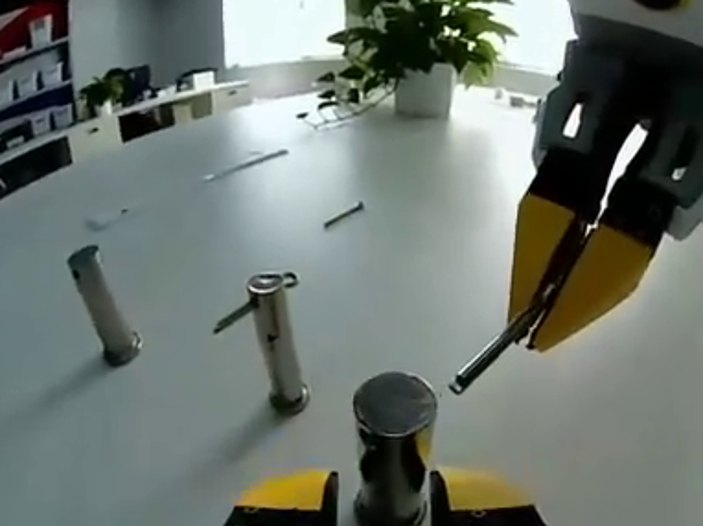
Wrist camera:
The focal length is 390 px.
Q1. Estimate how far from the lens the spot at pixel [348, 295] is. Roughly is fine.
A1. Approximately 235 mm.

Q2. Find the distance between the spot at pixel [562, 381] and the camera. Roughly is fine.
A2. That's 165 mm.

Q3. Now find how far the spot at pixel [468, 188] is from the spot at pixel [348, 295]. Roughly is fine.
A3. Straight line: 230 mm.

Q4. If you stretched a string from the spot at pixel [687, 201] straight to the spot at pixel [475, 182], how long would it be? Roughly is fine.
A4. About 332 mm apart.

Q5. What's the 3D distance the spot at pixel [429, 274] to the spot at pixel [380, 184]? Roughly is fine.
A5. Approximately 181 mm.

Q6. quick q: the spot at pixel [687, 201] under 60 mm from the cam?
A6. no

Q7. Quick one: the spot at pixel [468, 188] nearer the lens than the spot at pixel [429, 274]?
A7. no

Q8. Work out how far the spot at pixel [380, 184] is from the camera's viewpoint. Roughly is fine.
A8. Its depth is about 409 mm.

